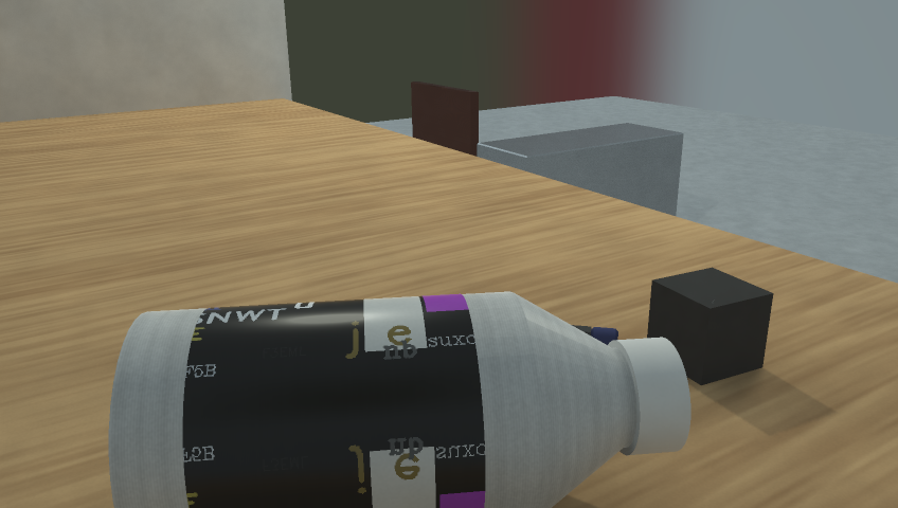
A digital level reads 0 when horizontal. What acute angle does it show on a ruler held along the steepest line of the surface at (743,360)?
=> 90°.
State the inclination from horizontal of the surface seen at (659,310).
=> 90°.
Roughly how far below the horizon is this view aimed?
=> 19°.
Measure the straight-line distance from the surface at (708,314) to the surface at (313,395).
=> 14.8 cm.
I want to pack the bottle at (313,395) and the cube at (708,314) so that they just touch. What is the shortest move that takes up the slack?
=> 5.2 cm.
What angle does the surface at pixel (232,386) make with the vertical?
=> 48°.
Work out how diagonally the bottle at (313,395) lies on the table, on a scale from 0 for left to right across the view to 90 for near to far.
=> 7°.
